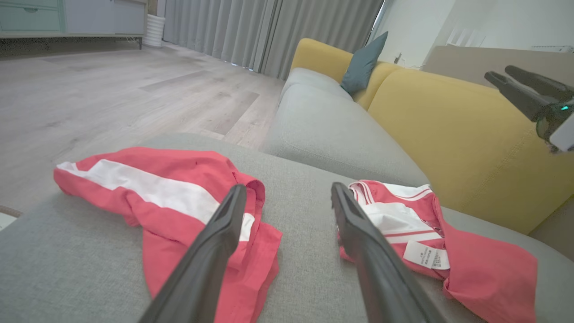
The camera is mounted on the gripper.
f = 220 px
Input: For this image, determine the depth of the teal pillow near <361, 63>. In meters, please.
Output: 1.784
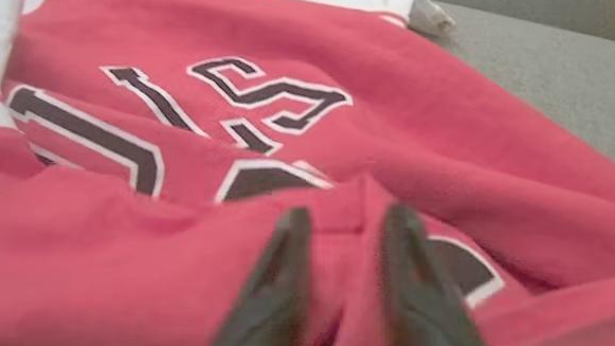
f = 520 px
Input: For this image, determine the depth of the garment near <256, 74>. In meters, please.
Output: 0.199
